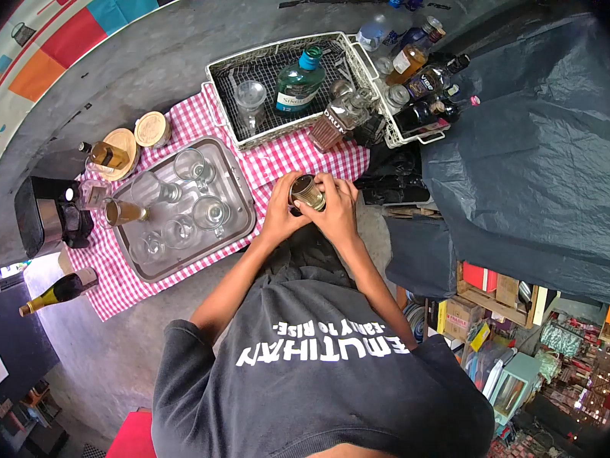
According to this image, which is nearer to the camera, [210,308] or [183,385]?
[183,385]

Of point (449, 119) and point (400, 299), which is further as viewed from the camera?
point (400, 299)

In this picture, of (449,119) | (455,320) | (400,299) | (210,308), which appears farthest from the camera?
(400,299)

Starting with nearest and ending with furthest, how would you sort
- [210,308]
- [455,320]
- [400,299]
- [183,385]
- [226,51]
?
[183,385] → [210,308] → [226,51] → [455,320] → [400,299]

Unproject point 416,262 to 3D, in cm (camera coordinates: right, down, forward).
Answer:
(58.4, 17.3, 112.0)

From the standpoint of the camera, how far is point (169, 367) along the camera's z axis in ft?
0.681

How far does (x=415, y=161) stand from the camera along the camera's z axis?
0.861 meters

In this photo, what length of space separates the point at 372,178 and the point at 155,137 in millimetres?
954

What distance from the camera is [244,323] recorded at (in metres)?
0.320

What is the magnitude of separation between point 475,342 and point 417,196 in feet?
2.572

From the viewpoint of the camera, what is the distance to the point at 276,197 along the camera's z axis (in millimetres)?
438

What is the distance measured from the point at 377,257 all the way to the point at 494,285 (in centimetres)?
82.2

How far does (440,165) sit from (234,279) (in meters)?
0.795

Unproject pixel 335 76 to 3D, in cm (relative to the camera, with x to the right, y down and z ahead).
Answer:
(9.3, -45.7, 59.2)

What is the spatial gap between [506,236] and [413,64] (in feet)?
1.971

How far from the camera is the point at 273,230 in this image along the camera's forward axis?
1.466 ft

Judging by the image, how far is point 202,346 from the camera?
287mm

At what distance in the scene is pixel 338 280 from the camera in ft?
1.550

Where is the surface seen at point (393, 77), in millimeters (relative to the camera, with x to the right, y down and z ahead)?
(281, -479, 596)

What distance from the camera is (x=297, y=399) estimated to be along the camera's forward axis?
6.91 inches

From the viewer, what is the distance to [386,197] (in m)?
1.104

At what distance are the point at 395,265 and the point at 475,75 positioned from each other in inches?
44.47

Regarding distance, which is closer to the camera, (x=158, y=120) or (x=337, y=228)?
(x=337, y=228)
